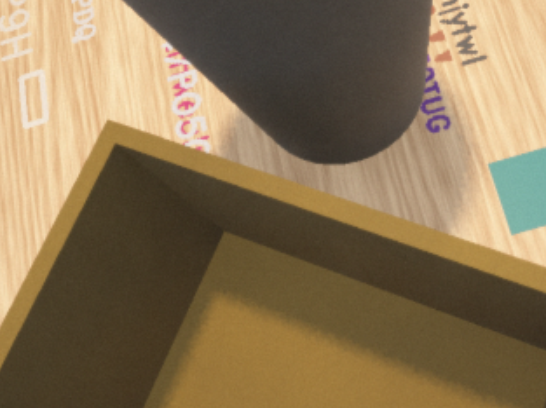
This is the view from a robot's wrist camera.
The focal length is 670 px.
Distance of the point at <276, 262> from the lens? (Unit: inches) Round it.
~8 inches.
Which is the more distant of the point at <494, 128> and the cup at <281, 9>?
The point at <494, 128>.
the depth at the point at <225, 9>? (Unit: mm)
~119 millimetres.
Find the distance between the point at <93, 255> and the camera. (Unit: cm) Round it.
~16 centimetres.
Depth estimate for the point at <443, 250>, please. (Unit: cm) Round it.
~12 centimetres.
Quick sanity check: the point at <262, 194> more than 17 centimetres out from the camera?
No.
